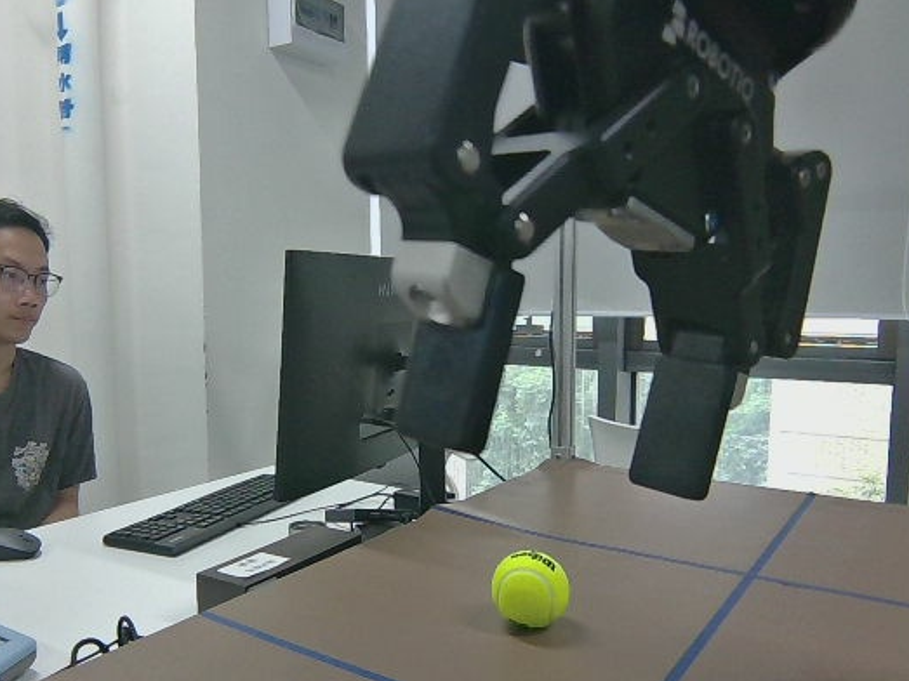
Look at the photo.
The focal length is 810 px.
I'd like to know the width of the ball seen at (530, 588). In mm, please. The ball seen at (530, 588): about 67 mm.
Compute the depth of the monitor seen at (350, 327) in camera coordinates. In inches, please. Looks like 43.6 in.
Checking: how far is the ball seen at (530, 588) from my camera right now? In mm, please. Somewhere near 697 mm.
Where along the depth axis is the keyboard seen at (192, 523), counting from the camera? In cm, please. 130.0 cm, roughly.
